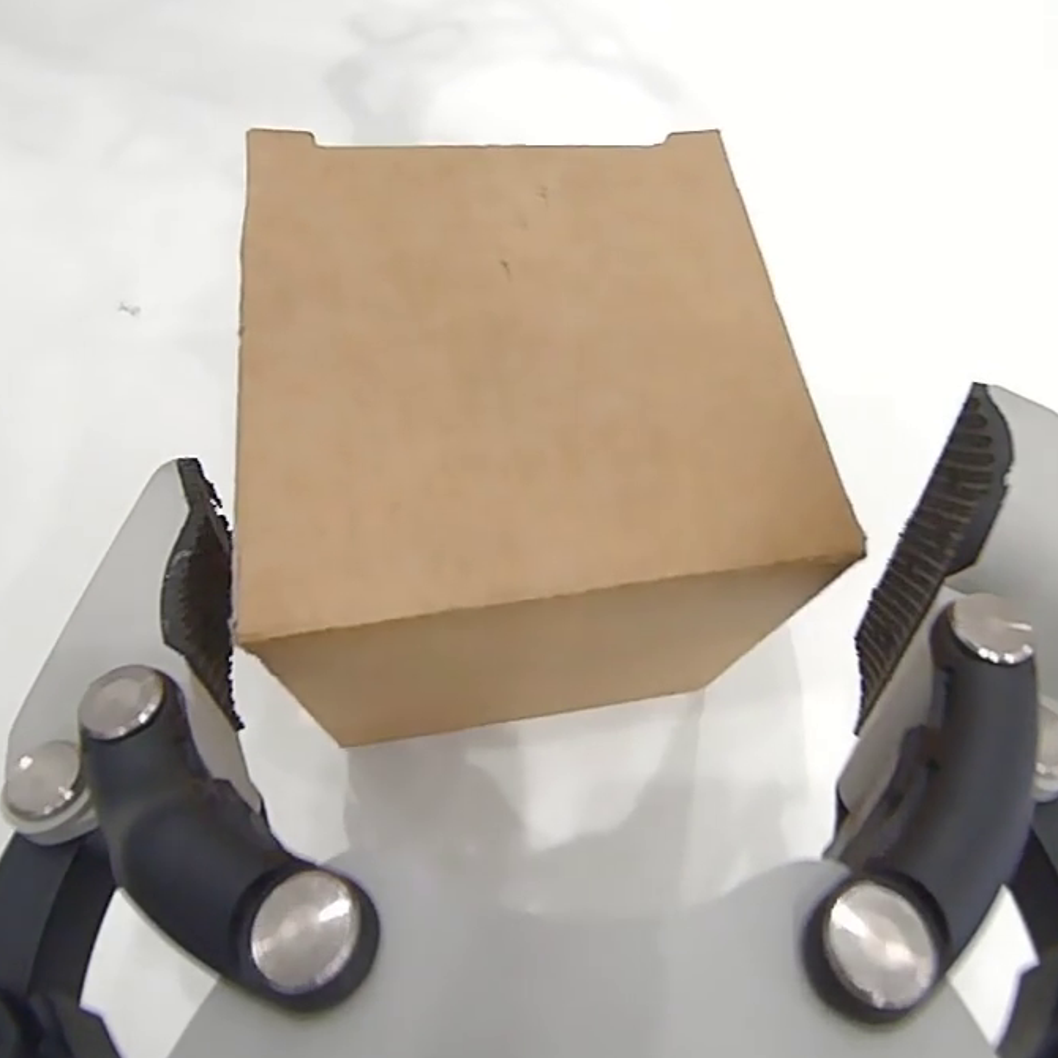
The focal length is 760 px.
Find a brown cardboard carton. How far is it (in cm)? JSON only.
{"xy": [537, 468], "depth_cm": 10.2}
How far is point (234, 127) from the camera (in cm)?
24.3
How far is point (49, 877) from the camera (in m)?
0.077
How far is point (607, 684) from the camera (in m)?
0.148
